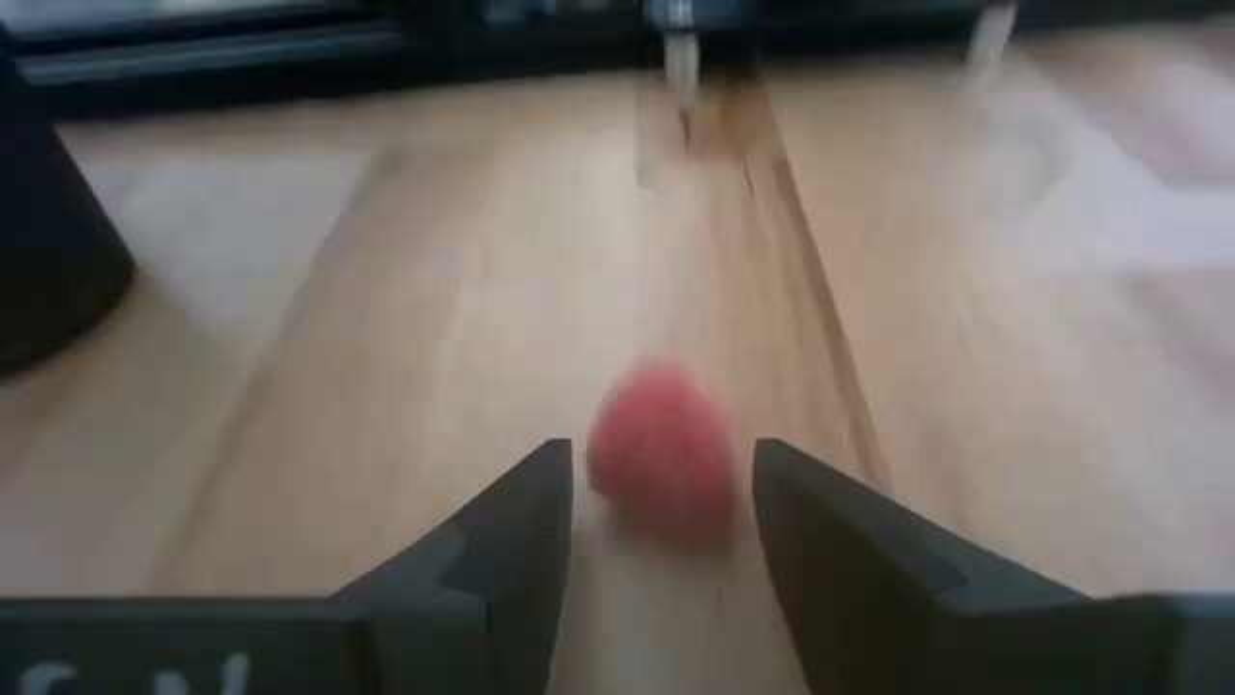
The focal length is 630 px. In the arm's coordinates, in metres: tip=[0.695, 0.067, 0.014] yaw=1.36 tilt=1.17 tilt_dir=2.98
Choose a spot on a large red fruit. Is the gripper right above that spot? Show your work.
Large red fruit: at (658, 443)
Where the gripper would land: (675, 473)
Error right in the image ≈ -0.002 m
Error up in the image ≈ 0.006 m
Image right, in the arm's axes = (cos(yaw), sin(yaw)) = (cos(1.36), sin(1.36)) = (0.209, 0.978)
Image up, in the arm's axes = (-sin(yaw), cos(yaw)) = (-0.978, 0.209)
Move = error right × image right + error up × image up = -0.002 × (0.209, 0.978) + 0.006 × (-0.978, 0.209) = (-0.006, -0.001) m
Target = tip + move = (0.695, 0.067) + (-0.006, -0.001) = (0.689, 0.066) m
Distance to move = √((-0.006)² + (-0.001)²) = 0.006 m
Lined up (within 0.02 m)? 0.006 < 0.02, so yes
